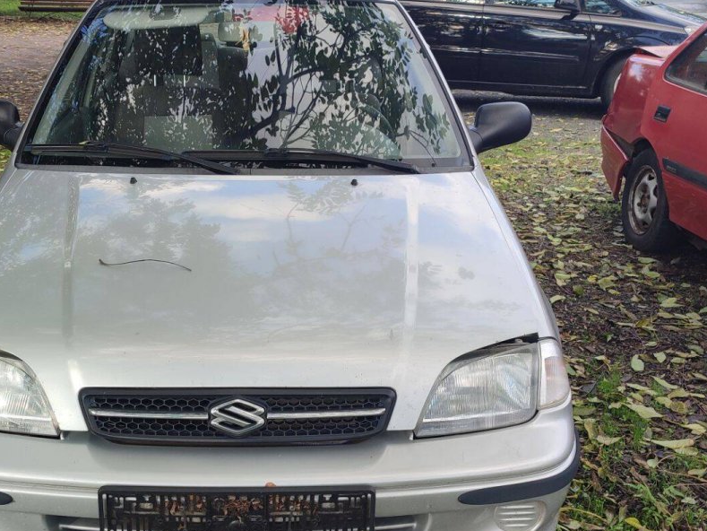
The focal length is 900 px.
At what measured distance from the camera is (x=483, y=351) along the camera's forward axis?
92.0 inches

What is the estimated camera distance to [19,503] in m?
2.11

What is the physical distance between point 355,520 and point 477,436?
375 mm

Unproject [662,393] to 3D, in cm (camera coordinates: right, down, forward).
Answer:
(134, 56, 403)

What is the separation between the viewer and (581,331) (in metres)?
4.62

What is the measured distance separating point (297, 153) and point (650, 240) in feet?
10.4

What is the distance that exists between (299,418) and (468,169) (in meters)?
1.33

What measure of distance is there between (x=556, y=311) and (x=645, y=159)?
1.38 meters

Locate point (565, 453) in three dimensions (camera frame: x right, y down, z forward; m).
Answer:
(0.54, 0.48, 2.35)

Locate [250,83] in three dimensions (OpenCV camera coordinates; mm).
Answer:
(-383, -665, 3359)

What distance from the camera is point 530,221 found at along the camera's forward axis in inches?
254

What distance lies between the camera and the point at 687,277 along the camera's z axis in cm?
539

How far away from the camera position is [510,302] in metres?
2.49

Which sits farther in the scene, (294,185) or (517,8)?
(517,8)

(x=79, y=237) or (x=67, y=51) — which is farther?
(x=67, y=51)

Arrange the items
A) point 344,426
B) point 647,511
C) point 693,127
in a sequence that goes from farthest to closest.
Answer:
point 693,127, point 647,511, point 344,426

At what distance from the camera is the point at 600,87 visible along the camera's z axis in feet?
32.6

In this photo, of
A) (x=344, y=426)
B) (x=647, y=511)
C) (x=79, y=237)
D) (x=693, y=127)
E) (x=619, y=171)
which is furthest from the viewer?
(x=619, y=171)

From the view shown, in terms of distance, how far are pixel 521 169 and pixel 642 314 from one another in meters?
3.23

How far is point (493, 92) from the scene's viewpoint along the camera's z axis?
10.6 meters

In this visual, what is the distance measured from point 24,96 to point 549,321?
9893 mm

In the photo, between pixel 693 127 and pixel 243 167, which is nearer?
pixel 243 167

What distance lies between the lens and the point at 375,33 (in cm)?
370
